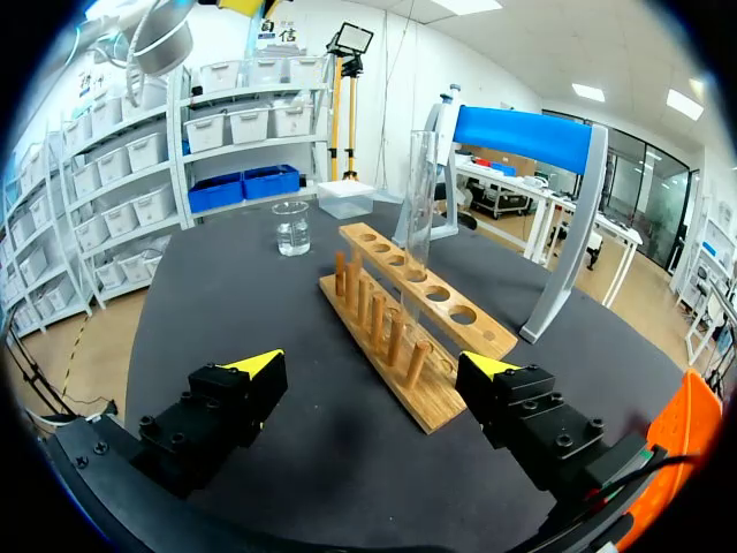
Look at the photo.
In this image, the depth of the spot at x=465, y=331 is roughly 158mm.
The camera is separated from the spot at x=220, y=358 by 218mm.
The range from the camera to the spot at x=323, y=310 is 299mm.
